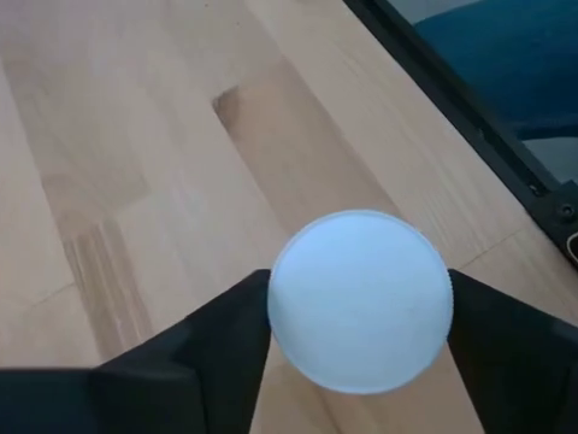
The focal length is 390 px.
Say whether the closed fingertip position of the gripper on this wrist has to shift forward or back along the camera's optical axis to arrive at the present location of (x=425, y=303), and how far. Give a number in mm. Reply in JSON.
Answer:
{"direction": "back", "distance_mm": 18}

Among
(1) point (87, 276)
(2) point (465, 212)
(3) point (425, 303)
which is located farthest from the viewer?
(1) point (87, 276)

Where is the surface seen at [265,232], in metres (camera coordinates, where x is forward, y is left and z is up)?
(0.174, 0.010, -0.007)

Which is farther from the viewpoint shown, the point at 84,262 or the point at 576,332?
the point at 84,262

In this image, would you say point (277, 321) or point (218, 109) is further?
point (218, 109)

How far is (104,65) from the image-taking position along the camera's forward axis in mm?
229

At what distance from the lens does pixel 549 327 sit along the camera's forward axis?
2.61 inches

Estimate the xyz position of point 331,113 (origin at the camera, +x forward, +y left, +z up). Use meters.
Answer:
(0.188, -0.021, 0.050)

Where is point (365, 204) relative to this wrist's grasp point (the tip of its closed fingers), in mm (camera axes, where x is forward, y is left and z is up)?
(61, -14, 26)

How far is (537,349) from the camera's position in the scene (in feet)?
0.20

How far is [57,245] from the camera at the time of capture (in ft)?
0.63

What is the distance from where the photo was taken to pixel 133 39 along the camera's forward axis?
23.2 cm

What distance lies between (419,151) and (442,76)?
0.04 metres

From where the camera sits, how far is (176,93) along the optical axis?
212 mm

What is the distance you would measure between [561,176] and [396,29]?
4.39 inches

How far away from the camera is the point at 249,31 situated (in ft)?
0.71

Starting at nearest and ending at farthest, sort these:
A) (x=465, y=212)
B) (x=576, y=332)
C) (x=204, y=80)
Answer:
1. (x=576, y=332)
2. (x=465, y=212)
3. (x=204, y=80)

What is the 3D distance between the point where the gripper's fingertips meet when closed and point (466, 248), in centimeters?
6.9

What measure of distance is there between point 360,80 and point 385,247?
0.12m

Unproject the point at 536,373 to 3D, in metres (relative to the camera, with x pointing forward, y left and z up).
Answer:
(0.062, -0.042, -0.026)

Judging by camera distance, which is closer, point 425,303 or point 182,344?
point 182,344

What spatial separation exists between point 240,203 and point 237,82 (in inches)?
2.69

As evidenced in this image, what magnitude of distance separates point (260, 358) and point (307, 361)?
1.1cm

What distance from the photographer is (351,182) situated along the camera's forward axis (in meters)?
0.17

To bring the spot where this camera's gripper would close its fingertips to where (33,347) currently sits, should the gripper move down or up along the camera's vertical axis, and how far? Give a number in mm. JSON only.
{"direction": "down", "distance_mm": 37}

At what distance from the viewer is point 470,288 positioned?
0.09m

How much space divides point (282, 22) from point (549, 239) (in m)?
0.17
